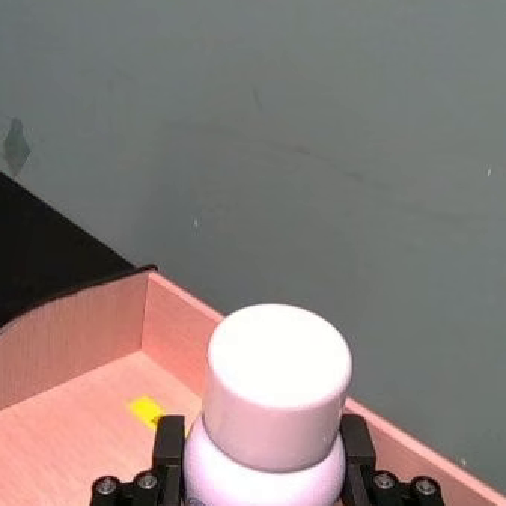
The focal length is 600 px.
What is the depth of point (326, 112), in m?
0.422
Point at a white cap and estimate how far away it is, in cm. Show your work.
Location: (279, 362)
Edge pixels: (255, 467), (292, 307)
Size in the image = sqrt((292 - 255)^2 + (467 - 307)^2) = 164 px
True size ≈ 3.8 cm
Distance from the camera = focal length * true size / size in the image = 600 * 3.8 / 164 = 13.9 cm
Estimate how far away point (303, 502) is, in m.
0.134
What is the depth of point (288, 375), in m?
0.130
